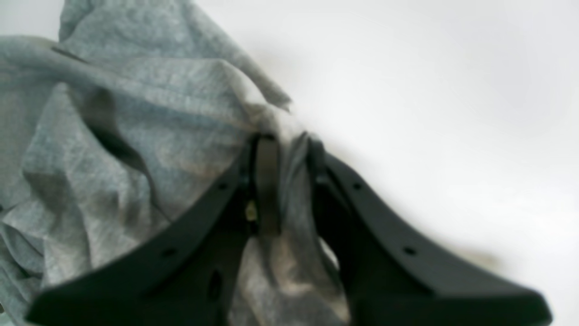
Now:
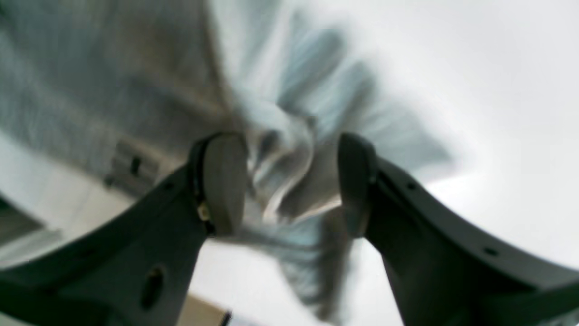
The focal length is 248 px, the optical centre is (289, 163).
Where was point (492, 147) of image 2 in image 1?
out of view
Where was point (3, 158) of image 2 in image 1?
out of view
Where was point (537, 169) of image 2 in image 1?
out of view
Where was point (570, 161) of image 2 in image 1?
out of view
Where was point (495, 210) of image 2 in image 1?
out of view
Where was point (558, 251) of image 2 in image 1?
out of view
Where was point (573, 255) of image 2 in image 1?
out of view
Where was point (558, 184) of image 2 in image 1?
out of view
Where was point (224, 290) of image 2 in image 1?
out of view
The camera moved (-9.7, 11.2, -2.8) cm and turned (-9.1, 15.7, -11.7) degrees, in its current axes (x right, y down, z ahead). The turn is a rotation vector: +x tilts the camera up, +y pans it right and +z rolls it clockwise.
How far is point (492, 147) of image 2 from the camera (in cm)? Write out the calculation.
In image 1: out of view, so can't triangulate
Estimated depth ≈ 15.8 cm
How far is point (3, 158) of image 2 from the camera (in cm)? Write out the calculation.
In image 1: out of view, so can't triangulate
Estimated depth ≈ 19.5 cm
